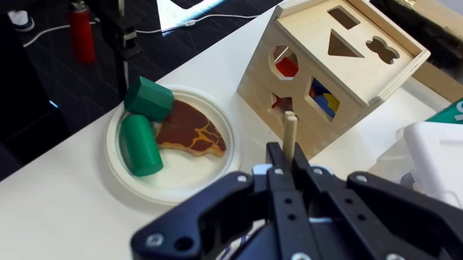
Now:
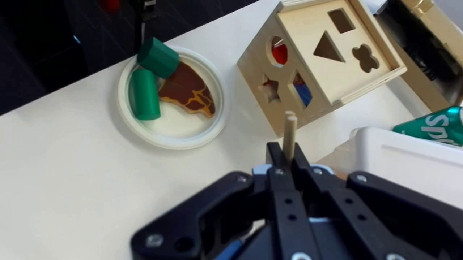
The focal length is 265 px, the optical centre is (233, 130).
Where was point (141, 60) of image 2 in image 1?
[130, 105]
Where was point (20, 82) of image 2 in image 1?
[5, 169]
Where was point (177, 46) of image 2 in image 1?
[168, 84]
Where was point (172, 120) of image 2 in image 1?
[178, 169]
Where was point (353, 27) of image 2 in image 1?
[358, 22]
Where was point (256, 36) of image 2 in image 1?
[254, 53]
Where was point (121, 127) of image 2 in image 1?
[117, 190]
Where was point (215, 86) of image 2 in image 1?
[220, 118]
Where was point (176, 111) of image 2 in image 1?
[180, 156]
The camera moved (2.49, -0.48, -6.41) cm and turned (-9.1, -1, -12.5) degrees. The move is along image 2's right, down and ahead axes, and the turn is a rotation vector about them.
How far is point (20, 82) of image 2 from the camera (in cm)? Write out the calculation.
In image 1: (5, 169)
Lens distortion: small
With the camera's turn undone = (5, 169) rotated by (9.1, 1, 12.5) degrees = (14, 78)
Disparity in x = 14 - 20 = -6 px, too small to triangulate
Depth by eye ≈ 102.8 cm
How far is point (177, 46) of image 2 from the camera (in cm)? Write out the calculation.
In image 1: (168, 84)
Lens distortion: small
With the camera's turn undone = (168, 84) rotated by (9.1, 1, 12.5) degrees = (187, 26)
Disparity in y = 26 - 46 = -20 px
Pixels from centre = 26 - 130 = -104 px
Depth = (focal length * move down - pixels from centre * move ahead) / disparity = (265 * (-0.48) - (-104) * (-6.41)) / (-20) = (-127.2 - 666.64) / (-20) = -793.84 / (-20) = 39.7 cm
